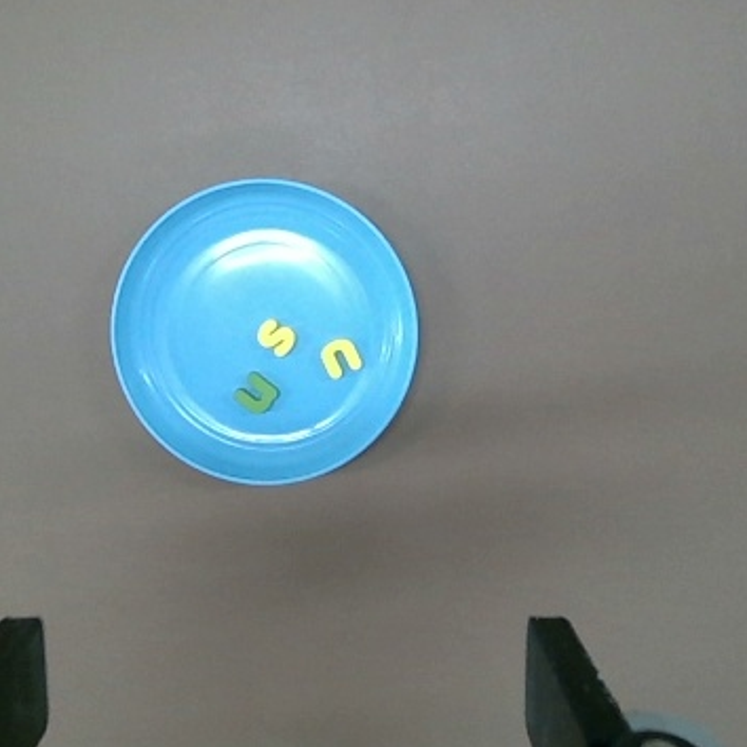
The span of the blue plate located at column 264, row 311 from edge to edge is 20 centimeters.
